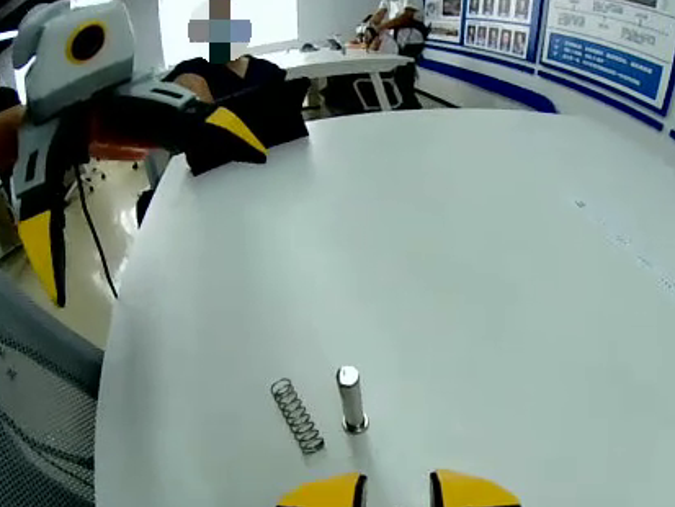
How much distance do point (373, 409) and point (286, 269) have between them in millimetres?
166

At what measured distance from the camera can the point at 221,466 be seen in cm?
18.2

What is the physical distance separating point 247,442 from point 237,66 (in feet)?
4.02

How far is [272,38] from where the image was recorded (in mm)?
3741

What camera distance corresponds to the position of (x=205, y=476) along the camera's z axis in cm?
17.6

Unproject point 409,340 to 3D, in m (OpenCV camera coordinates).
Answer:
(0.053, 0.065, 0.247)

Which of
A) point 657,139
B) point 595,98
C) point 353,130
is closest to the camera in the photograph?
point 353,130

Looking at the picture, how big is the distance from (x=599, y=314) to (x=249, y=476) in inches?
12.37

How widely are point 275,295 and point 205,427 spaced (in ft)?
0.43

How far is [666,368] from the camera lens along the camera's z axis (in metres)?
0.18

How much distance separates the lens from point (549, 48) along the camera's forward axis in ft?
6.50

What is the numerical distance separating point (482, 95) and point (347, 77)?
1.62m

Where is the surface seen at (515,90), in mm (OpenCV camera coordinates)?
(1487, -1538, 2558)

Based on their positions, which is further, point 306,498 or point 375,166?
point 375,166

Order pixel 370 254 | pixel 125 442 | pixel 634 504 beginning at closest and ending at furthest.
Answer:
pixel 634 504
pixel 125 442
pixel 370 254

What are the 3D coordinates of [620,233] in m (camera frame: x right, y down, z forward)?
(0.366, -0.045, 0.344)

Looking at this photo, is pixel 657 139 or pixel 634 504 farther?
pixel 657 139

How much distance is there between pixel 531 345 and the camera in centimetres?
22.8

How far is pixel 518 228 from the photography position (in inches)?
13.94

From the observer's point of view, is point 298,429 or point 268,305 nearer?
point 298,429

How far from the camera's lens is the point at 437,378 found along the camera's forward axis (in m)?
0.22

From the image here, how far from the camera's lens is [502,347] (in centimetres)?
23.1

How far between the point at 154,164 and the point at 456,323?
114.9cm
